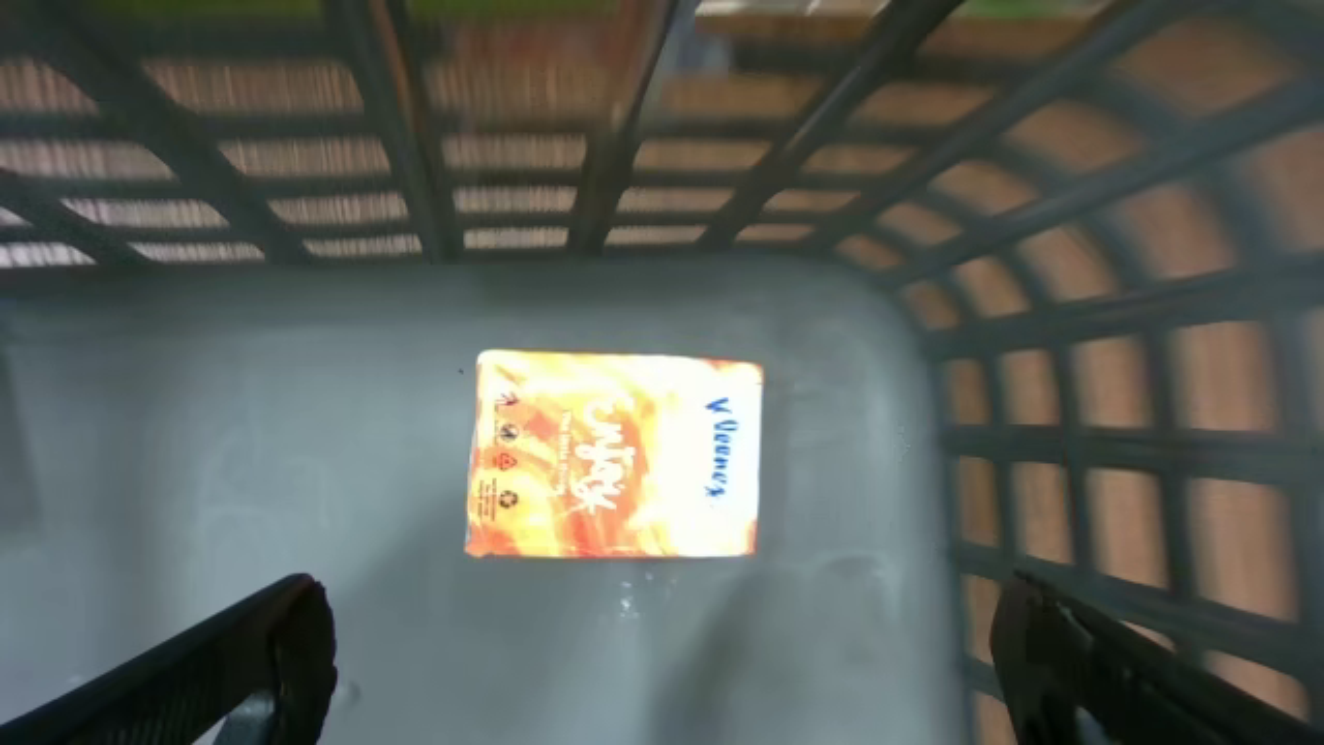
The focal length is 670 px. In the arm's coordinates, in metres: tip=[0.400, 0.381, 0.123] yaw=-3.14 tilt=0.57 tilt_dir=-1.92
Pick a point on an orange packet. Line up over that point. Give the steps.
Orange packet: at (617, 456)
Going straight down, the gripper lands at: (591, 526)
Error right in the picture ≈ 0.006 m
Error up in the picture ≈ 0.018 m
Picture right, in the arm's axes = (cos(yaw), sin(yaw)) = (cos(-3.14), sin(-3.14)) = (-1.000, -0.002)
Picture up, in the arm's axes = (-sin(yaw), cos(yaw)) = (0.002, -1.000)
Move = error right × picture right + error up × picture up = 0.006 × (-1.000, -0.002) + 0.018 × (0.002, -1.000) = (-0.006, -0.018) m
Goal = tip + move = (0.400, 0.381) + (-0.006, -0.018) = (0.394, 0.363) m
Distance to move = √((-0.006)² + (-0.018)²) = 0.019 m
Lined up before the move (within 0.02 m)? 0.019 < 0.02, so yes
